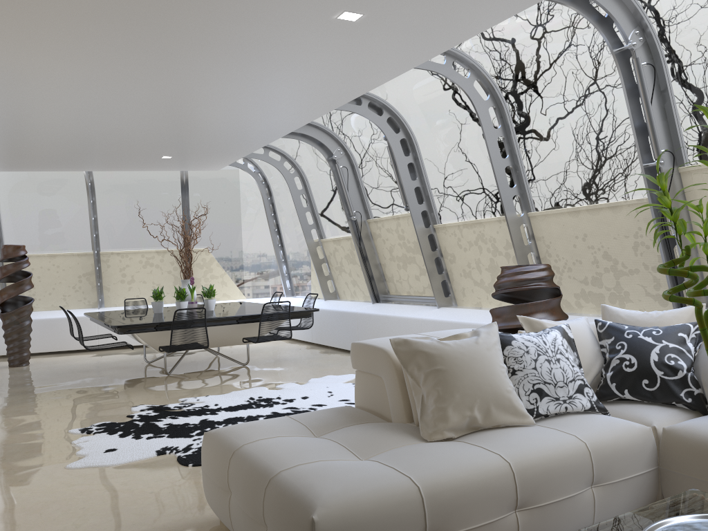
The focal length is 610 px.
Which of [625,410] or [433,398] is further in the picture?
[625,410]

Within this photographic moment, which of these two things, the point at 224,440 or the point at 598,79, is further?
the point at 598,79

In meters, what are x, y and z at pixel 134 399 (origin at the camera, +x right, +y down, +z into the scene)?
(-2.28, 1.39, 6.36)

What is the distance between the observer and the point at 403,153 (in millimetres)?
7243

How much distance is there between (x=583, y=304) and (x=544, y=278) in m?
1.07

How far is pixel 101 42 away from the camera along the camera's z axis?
4.20m

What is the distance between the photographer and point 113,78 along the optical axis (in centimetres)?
499

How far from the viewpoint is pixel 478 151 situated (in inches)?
253

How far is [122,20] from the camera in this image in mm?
3853

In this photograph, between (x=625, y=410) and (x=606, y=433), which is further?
(x=625, y=410)

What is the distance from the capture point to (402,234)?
26.3ft

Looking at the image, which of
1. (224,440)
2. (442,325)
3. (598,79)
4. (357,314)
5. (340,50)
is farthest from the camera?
(357,314)

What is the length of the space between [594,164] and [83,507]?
4.63 metres

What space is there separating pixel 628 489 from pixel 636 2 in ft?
11.1

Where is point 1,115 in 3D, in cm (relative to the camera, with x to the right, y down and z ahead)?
(-343, -146, 596)

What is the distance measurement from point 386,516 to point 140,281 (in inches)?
385

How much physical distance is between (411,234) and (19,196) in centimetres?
683

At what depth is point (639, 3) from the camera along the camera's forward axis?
4360 mm

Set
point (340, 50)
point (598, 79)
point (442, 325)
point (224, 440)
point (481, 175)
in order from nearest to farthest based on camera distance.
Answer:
point (224, 440) → point (340, 50) → point (598, 79) → point (481, 175) → point (442, 325)

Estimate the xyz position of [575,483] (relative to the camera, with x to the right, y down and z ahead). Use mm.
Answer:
(963, 948, 2665)

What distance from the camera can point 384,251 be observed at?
8542 mm

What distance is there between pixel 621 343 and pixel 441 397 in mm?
1207

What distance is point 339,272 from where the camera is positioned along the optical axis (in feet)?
32.5
